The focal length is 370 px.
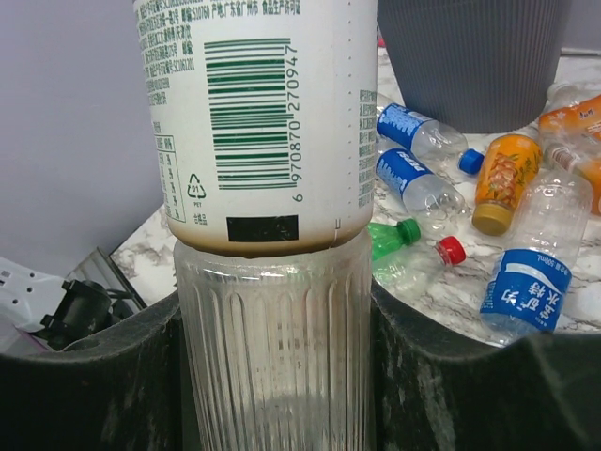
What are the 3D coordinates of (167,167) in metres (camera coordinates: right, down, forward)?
(-0.026, -0.012, 0.071)

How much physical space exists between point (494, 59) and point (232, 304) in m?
0.489

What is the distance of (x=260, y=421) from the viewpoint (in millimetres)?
78

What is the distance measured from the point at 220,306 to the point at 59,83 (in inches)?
28.49

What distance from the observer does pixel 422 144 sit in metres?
0.517

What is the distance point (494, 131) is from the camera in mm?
523

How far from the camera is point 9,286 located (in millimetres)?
416

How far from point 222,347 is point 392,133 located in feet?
1.697

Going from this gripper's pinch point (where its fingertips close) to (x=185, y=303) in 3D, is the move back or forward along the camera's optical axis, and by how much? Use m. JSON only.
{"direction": "back", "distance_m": 0.069}

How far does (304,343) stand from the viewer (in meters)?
0.074

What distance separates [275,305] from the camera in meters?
0.071

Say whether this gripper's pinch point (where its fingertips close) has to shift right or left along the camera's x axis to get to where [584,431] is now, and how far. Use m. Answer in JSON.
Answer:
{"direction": "right", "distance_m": 0.029}

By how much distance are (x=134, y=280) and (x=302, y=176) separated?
675 millimetres

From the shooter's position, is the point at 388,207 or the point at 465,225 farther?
the point at 388,207

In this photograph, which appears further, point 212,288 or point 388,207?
point 388,207

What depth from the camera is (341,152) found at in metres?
0.068

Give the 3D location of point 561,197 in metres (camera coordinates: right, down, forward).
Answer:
(0.257, -0.030, 0.362)

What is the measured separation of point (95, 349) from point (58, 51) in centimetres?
71.6

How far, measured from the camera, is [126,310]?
0.596 metres

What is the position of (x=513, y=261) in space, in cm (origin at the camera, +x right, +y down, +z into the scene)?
(20.2, 3.2, 35.2)

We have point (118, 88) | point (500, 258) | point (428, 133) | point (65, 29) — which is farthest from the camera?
point (118, 88)

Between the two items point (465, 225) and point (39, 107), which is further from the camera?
point (39, 107)

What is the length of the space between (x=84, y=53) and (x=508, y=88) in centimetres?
67.1

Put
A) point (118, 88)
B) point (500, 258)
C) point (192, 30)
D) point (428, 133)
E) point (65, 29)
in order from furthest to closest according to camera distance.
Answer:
1. point (118, 88)
2. point (65, 29)
3. point (428, 133)
4. point (500, 258)
5. point (192, 30)

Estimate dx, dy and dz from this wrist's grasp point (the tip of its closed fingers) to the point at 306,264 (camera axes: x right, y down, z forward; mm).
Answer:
(6, -13, -78)

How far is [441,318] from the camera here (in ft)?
1.328

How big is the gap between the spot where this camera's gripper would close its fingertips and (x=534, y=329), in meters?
0.287
